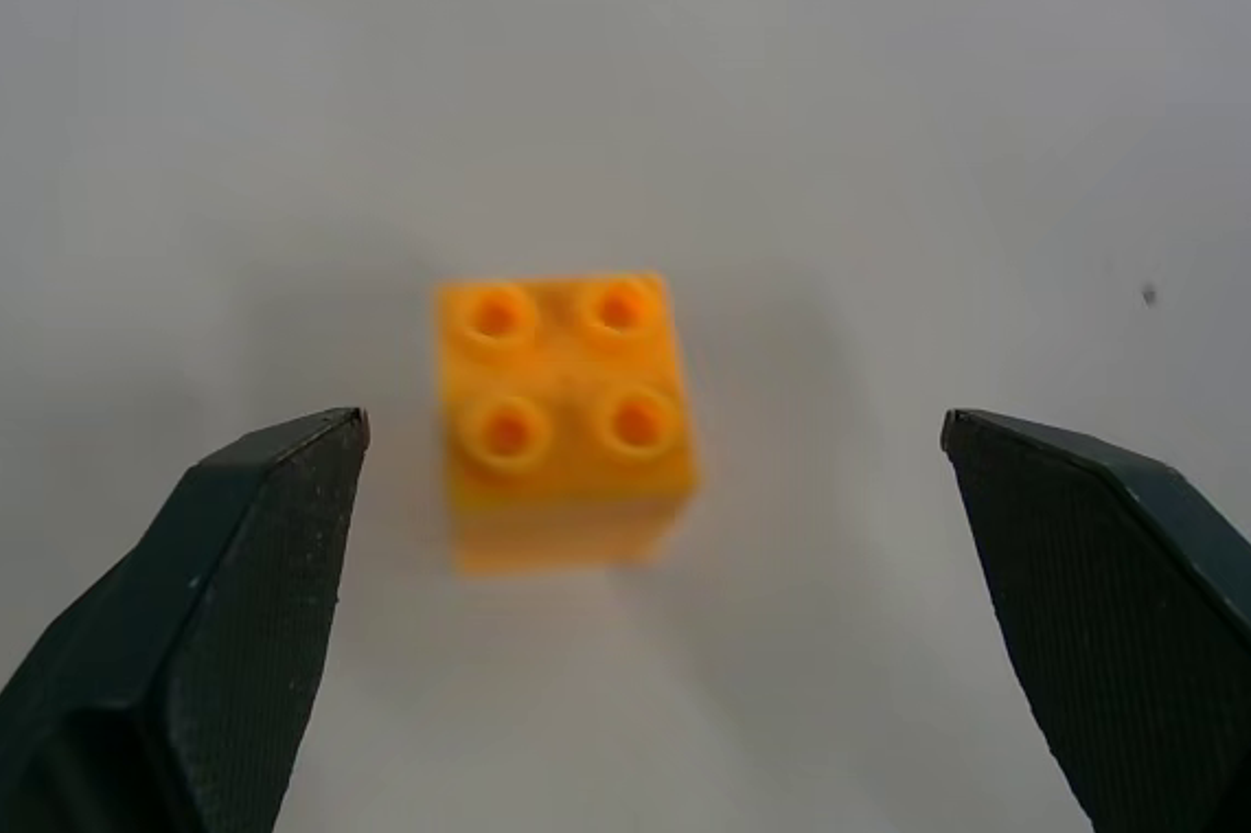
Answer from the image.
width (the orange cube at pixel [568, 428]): 0.031 m.
